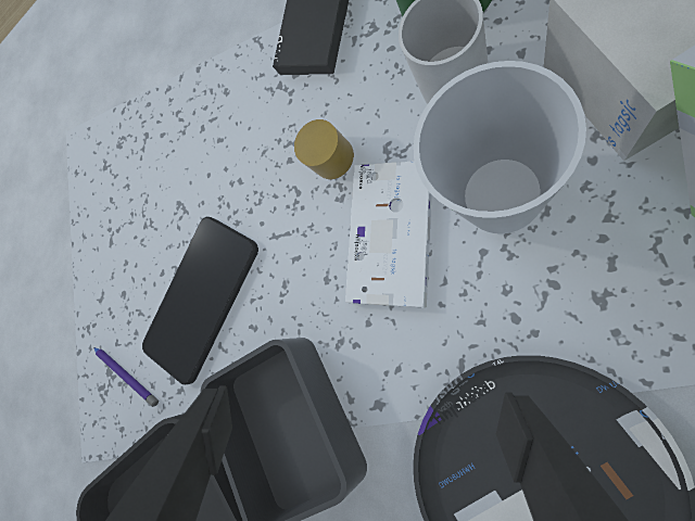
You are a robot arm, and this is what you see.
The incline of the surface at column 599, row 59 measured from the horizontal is 89 degrees.
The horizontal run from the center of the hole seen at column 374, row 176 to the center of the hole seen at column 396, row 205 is 3.0 centimetres.
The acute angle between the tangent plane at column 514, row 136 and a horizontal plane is 83 degrees.
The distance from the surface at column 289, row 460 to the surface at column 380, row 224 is 19.5 centimetres.
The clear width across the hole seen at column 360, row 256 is 0.7 centimetres.
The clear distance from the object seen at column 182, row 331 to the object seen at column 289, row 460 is 3.3 centimetres.
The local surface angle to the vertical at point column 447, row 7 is 0 degrees.
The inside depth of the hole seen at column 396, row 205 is 0.4 centimetres.
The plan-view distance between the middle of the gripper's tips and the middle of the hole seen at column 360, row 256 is 9.9 centimetres.
